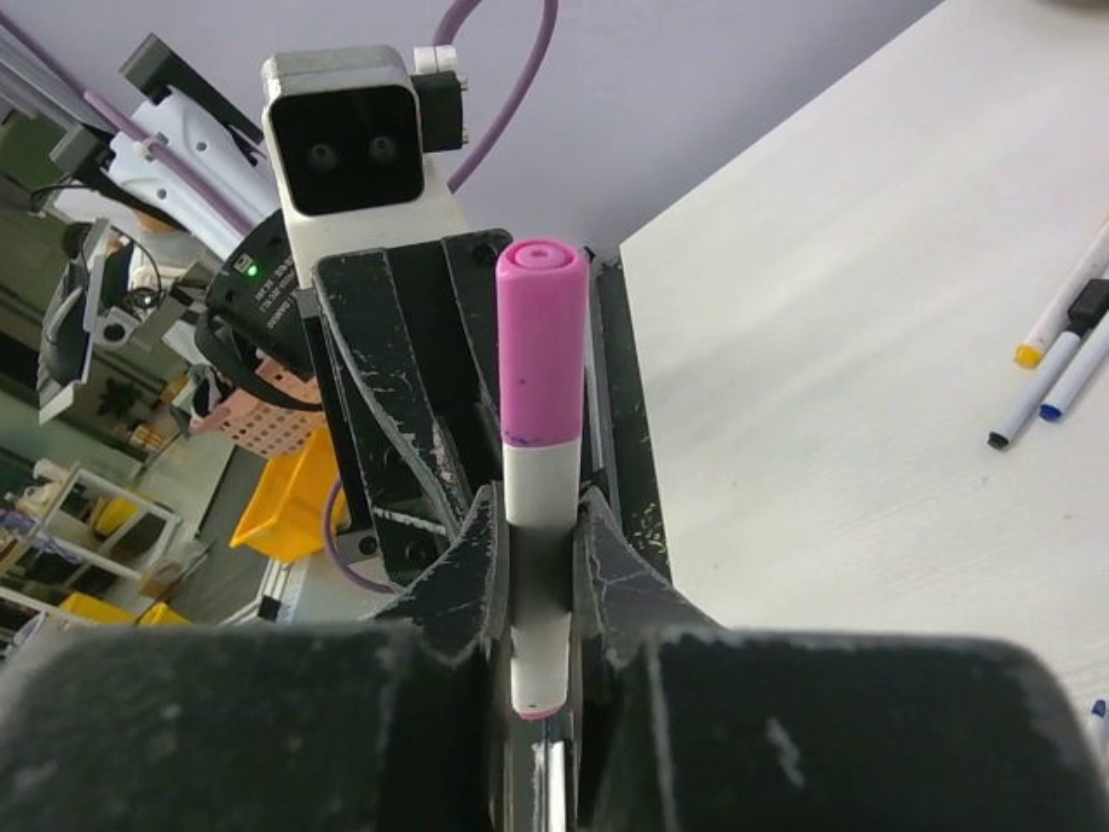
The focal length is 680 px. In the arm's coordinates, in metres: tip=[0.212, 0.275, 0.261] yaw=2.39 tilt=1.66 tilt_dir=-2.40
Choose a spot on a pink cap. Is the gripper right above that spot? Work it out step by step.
Pink cap: at (541, 273)
Where the gripper would land: (935, 785)
Offset right in the picture ≈ 0.044 m (as if seen from straight overhead; perspective puts the point's pixel left of the landing spot)
Offset up in the picture ≈ -0.019 m (as if seen from straight overhead; perspective puts the point's pixel above the landing spot)
Picture right, in the arm's axes = (cos(yaw), sin(yaw)) = (cos(2.39), sin(2.39)) = (-0.731, 0.683)
Picture up, in the arm's axes = (-sin(yaw), cos(yaw)) = (-0.683, -0.731)
Move = offset right × picture right + offset up × picture up = 0.044 × (-0.731, 0.683) + (-0.019) × (-0.683, -0.731) = (-0.019, 0.044) m
New position = tip + move = (0.212, 0.275) + (-0.019, 0.044) = (0.193, 0.319) m
Distance to move = √((-0.019)² + 0.044²) = 0.048 m
Lined up (within 0.02 m)? 0.048 ≥ 0.02, so no
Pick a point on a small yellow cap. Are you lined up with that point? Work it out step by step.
Small yellow cap: at (1030, 356)
Where the gripper would land: (935, 785)
Offset right in the picture ≈ 0.126 m
Offset up in the picture ≈ 0.182 m
Picture right, in the arm's axes = (cos(yaw), sin(yaw)) = (cos(2.39), sin(2.39)) = (-0.731, 0.683)
Picture up, in the arm's axes = (-sin(yaw), cos(yaw)) = (-0.683, -0.731)
Move = offset right × picture right + offset up × picture up = 0.126 × (-0.731, 0.683) + 0.182 × (-0.683, -0.731) = (-0.216, -0.047) m
New position = tip + move = (0.212, 0.275) + (-0.216, -0.047) = (-0.004, 0.228) m
Distance to move = √((-0.216)² + (-0.047)²) = 0.221 m
Lined up (within 0.02 m)? 0.221 ≥ 0.02, so no
